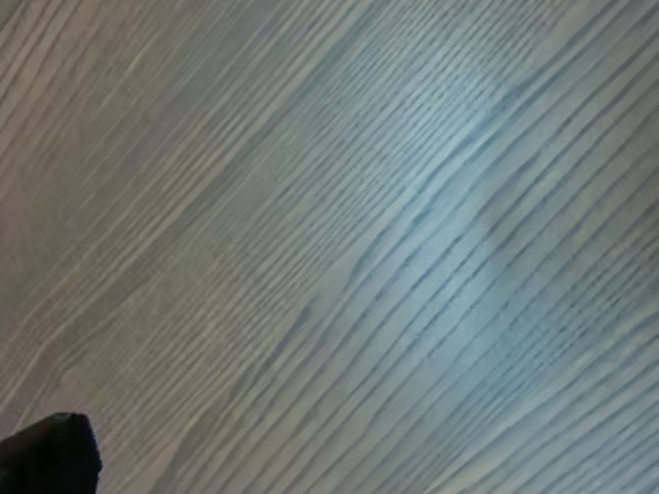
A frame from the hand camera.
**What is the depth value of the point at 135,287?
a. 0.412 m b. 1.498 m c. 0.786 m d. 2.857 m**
a. 0.412 m

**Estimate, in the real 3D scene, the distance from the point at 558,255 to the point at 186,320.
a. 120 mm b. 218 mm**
b. 218 mm

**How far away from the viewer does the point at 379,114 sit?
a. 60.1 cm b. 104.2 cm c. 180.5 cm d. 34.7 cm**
d. 34.7 cm

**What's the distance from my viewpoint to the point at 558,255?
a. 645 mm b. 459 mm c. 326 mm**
c. 326 mm

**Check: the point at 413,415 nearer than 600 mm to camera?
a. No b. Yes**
b. Yes

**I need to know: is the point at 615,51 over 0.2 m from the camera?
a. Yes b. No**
a. Yes

